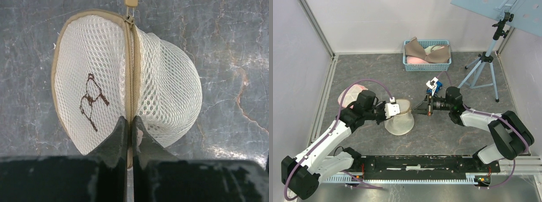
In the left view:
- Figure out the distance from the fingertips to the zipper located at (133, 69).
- The zipper located at (133, 69) is 0.040 m away.
